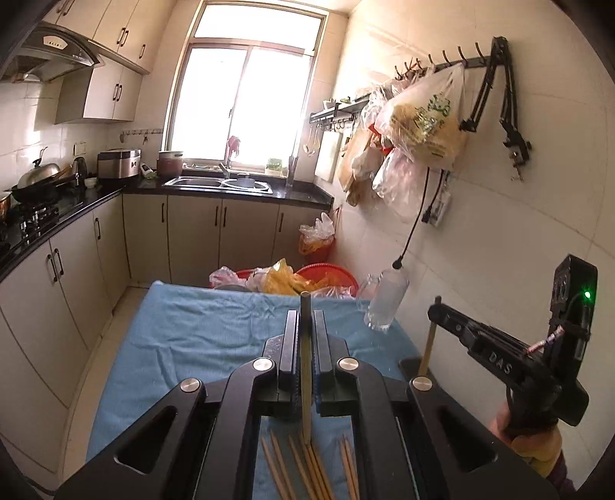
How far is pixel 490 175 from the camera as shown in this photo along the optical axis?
462 mm

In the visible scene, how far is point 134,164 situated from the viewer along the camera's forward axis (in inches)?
47.76

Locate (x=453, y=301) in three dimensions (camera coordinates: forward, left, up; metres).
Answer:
(0.580, -0.428, -0.131)

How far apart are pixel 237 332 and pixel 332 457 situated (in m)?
0.335

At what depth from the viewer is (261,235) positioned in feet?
5.103

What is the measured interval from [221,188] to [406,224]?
1.157 m

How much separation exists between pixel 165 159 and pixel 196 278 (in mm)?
950

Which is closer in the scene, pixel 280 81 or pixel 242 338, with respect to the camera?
pixel 242 338

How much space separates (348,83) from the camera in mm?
1373

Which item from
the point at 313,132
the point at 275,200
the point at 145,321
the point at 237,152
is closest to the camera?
the point at 145,321

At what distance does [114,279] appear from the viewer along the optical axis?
1199 mm

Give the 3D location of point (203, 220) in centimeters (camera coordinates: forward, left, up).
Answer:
(142.1, 66.6, 22.9)

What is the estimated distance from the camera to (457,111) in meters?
0.470

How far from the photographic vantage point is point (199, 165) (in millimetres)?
1810

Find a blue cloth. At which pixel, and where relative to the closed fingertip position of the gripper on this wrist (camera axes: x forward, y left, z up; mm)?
(184, 330), offset (330, 270, -131)

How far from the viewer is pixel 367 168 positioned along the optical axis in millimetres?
974

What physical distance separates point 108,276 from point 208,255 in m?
0.731

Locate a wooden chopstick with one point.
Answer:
(305, 369)

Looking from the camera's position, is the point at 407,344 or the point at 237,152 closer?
the point at 407,344
